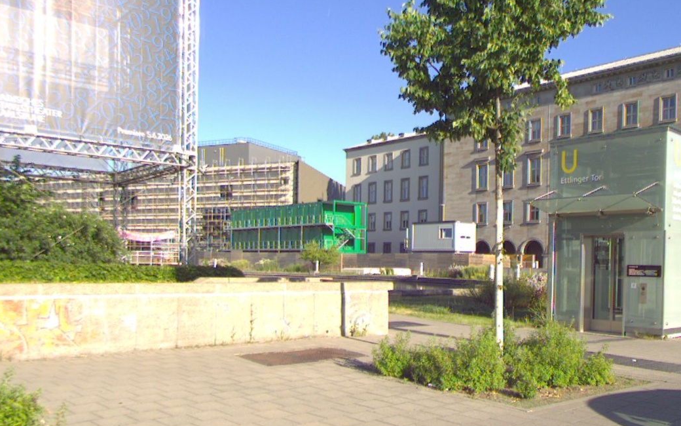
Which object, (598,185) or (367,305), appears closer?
(367,305)

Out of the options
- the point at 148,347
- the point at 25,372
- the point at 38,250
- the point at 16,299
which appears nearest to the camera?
the point at 25,372

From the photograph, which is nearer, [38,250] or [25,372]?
[25,372]

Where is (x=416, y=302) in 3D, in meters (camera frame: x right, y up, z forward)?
(2.32, -2.61, 19.54)

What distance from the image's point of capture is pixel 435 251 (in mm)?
61915

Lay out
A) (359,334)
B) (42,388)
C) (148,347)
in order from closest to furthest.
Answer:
(42,388) → (148,347) → (359,334)

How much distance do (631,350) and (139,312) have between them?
7.70 metres

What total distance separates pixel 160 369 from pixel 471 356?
3.62 metres

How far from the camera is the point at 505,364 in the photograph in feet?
23.7

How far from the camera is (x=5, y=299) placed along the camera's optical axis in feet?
26.9

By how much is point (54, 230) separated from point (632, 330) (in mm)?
12983

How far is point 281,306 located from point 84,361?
331 centimetres

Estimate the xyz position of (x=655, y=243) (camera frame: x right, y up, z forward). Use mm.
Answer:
(6513, -594, 13042)

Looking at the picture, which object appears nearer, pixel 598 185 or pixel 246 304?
pixel 246 304

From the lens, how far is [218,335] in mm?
9938

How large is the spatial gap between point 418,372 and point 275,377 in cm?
173

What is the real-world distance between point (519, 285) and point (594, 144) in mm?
5833

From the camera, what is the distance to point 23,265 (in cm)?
1343

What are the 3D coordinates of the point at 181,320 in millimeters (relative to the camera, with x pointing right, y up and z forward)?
(-2308, -1529, 9598)

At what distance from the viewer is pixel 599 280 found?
14.8 metres

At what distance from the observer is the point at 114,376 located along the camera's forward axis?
7.22m

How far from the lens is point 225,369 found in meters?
7.78

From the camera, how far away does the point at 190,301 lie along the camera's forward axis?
9665mm
